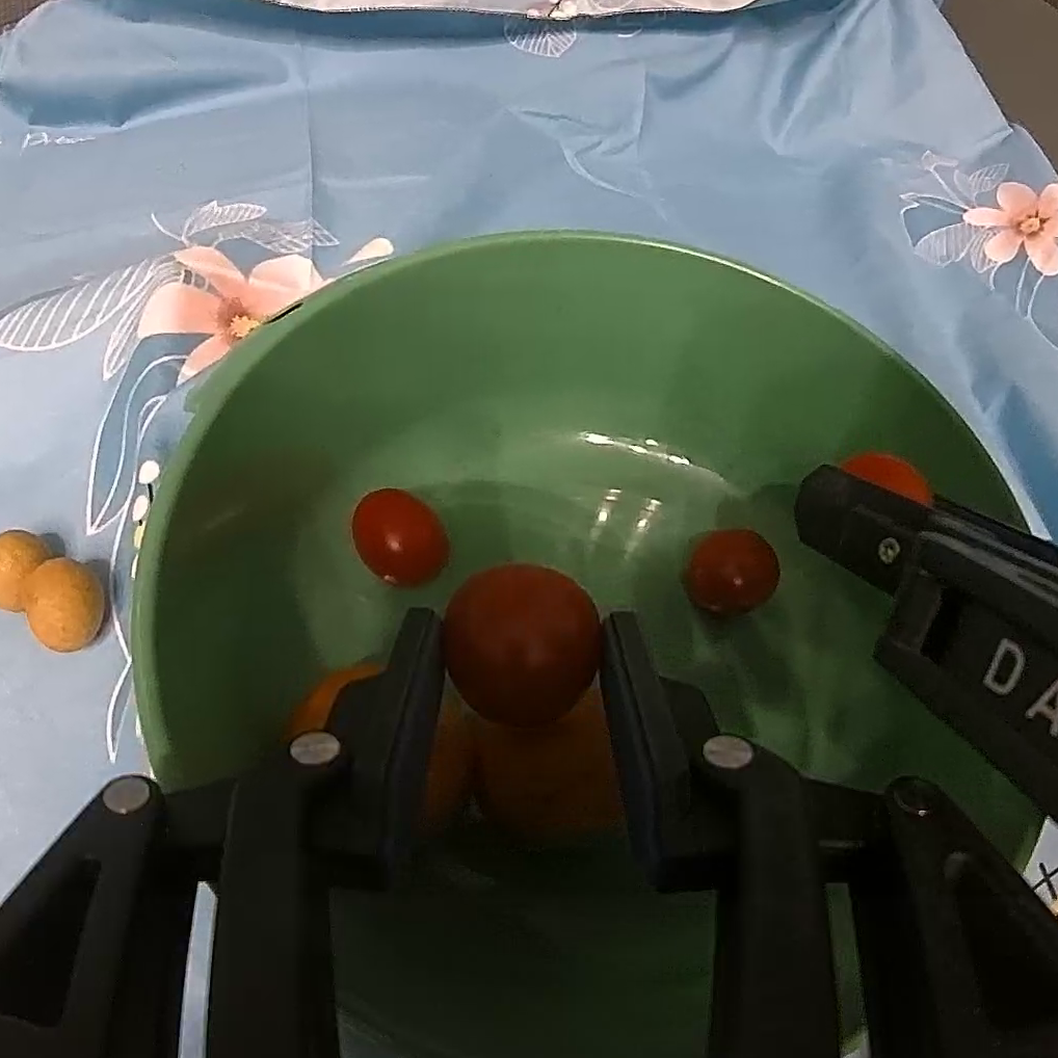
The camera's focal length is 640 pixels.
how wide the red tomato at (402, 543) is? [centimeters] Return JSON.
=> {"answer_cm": 3.0}
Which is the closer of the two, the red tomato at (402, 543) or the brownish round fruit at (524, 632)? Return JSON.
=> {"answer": "brownish round fruit"}
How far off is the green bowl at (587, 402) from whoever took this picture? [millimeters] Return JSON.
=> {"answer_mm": 207}
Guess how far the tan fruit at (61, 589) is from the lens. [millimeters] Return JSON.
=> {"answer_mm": 142}
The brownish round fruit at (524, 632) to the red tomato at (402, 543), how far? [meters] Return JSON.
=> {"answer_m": 0.072}
